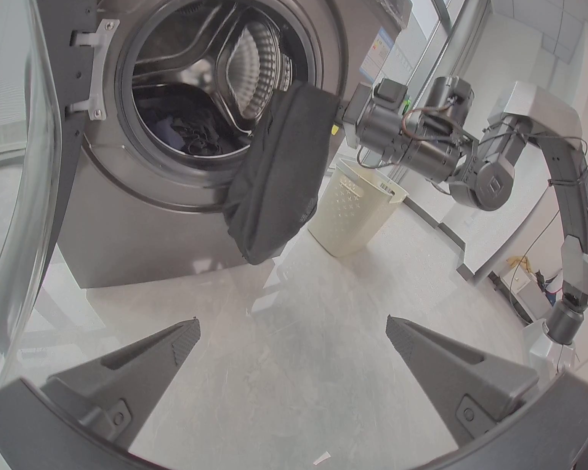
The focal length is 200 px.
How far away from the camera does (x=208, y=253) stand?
476 millimetres

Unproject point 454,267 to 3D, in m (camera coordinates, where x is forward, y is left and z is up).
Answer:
(1.483, -1.447, -0.314)

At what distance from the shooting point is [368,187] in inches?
25.72

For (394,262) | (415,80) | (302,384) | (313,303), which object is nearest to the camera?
(302,384)

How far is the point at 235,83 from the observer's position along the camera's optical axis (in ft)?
1.50

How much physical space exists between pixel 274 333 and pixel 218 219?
32.3 cm

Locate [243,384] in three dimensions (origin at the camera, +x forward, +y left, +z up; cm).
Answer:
(36.6, 10.8, -32.9)

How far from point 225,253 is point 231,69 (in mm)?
511

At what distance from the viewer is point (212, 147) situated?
0.39 meters

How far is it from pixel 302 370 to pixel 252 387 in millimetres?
134

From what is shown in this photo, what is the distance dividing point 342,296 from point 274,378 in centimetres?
38.1

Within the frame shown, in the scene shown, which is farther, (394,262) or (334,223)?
(394,262)

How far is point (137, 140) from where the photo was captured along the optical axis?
0.22 m

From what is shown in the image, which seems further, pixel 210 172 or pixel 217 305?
pixel 217 305

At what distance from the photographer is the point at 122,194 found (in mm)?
252

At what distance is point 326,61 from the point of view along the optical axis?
275 millimetres

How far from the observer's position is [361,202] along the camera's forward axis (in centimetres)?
68.9

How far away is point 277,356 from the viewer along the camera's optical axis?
450 millimetres

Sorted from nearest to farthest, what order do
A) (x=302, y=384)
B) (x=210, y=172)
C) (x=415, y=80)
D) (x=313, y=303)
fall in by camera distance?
(x=210, y=172) → (x=302, y=384) → (x=313, y=303) → (x=415, y=80)

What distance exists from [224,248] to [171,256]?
13.5cm

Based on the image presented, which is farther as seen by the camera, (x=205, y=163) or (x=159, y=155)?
(x=205, y=163)

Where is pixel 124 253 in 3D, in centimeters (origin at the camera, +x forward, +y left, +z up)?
(32.8, 34.7, -4.3)

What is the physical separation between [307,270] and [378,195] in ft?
1.20
